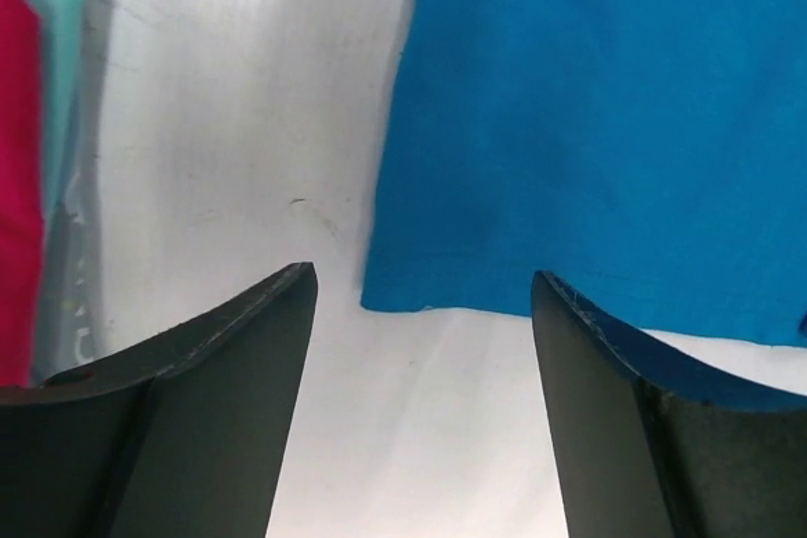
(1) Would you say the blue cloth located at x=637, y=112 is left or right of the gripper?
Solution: right
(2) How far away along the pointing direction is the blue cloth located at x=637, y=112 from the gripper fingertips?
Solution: 0.048 m
